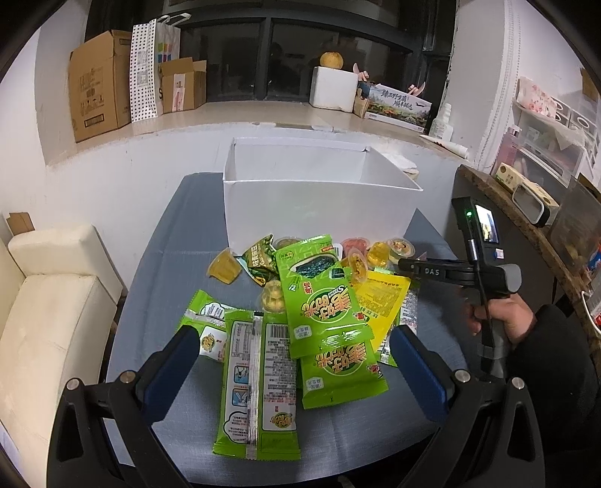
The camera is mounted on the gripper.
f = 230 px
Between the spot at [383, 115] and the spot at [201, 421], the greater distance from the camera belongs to the spot at [383, 115].
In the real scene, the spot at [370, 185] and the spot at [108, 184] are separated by 0.672 m, point to point.
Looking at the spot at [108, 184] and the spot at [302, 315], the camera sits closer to the spot at [302, 315].
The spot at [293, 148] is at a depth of 0.419 m.
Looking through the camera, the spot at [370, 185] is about 0.279 m away.
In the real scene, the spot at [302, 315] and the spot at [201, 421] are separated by 0.148 m, point to point.
